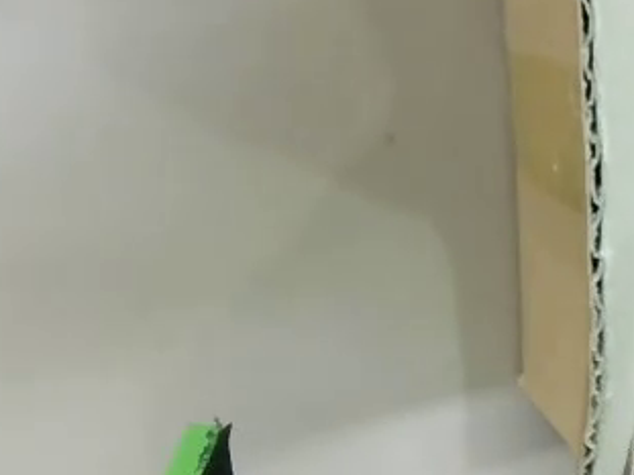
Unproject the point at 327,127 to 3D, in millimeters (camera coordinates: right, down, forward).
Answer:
(3, -40, 270)

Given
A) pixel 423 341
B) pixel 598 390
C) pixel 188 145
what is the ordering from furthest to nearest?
pixel 423 341, pixel 188 145, pixel 598 390

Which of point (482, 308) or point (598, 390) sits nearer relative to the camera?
point (598, 390)

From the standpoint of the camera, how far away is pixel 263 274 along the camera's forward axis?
28.4cm

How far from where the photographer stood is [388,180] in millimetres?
281

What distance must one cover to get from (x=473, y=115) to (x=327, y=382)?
0.407ft

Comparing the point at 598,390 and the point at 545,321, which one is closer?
the point at 598,390

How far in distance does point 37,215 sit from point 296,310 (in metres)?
0.107

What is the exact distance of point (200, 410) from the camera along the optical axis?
29.8 centimetres

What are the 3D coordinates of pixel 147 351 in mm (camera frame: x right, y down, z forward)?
(-68, 45, 286)

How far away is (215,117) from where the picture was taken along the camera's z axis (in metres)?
0.262

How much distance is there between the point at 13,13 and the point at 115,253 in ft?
0.316

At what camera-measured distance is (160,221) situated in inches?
10.67

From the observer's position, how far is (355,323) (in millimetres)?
297

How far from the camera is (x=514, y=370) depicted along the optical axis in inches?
12.52

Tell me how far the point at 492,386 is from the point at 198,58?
188mm

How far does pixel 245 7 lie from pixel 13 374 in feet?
0.552

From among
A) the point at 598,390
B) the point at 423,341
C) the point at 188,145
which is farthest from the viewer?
the point at 423,341

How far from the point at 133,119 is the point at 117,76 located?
16mm

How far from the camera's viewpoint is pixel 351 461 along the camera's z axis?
1.045ft

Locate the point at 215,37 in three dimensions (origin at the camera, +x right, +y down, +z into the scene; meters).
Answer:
(-0.037, -0.070, 0.254)

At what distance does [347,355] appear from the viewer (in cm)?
30.1
